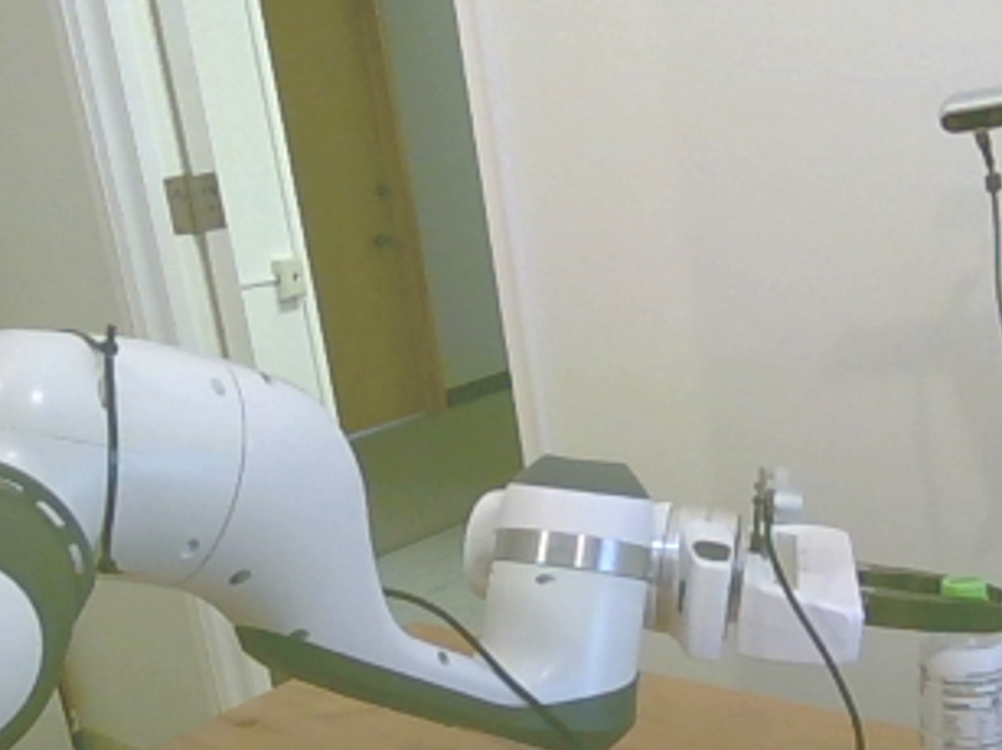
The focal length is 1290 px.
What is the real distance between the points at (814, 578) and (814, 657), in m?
0.063
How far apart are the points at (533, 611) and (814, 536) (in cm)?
25.8
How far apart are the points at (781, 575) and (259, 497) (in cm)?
35.1
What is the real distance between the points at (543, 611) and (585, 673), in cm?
4.2
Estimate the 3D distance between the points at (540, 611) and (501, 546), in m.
0.052
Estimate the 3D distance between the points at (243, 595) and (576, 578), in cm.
19.5
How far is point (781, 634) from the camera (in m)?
0.758
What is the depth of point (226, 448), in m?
0.585
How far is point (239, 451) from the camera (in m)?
0.589
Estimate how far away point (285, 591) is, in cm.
61.9
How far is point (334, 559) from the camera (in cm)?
63.1
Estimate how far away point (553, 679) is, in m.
0.722
